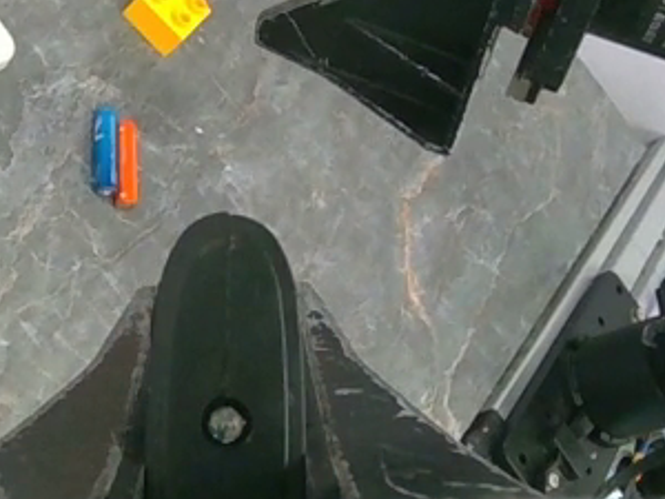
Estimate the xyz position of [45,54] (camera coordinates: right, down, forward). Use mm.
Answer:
(-137, -92, 439)

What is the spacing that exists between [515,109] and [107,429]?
24.91 inches

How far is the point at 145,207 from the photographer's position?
17.66 inches

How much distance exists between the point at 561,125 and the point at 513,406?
0.825 feet

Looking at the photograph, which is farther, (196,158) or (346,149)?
(346,149)

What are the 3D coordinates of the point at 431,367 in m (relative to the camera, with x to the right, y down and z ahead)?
(0.052, 0.064, 0.540)

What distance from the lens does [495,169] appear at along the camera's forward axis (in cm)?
64.8

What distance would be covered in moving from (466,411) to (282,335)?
46.5 centimetres

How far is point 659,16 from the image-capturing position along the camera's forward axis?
11.48 inches

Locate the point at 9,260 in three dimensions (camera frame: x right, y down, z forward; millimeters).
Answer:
(-136, 5, 392)

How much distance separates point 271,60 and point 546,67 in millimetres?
261

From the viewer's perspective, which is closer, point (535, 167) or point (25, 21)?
point (25, 21)

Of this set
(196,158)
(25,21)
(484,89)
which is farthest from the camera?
(484,89)

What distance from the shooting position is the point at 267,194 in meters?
0.504

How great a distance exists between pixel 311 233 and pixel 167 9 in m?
0.140

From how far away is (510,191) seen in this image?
25.63 inches

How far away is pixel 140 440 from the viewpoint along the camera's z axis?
91mm

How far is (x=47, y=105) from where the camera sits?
0.431m

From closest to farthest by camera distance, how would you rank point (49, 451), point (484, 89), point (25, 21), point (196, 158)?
point (49, 451) → point (25, 21) → point (196, 158) → point (484, 89)

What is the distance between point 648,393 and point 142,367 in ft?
1.635

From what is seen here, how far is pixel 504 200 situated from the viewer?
25.31 inches

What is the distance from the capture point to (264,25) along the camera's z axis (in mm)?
316

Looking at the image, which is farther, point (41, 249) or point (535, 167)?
point (535, 167)
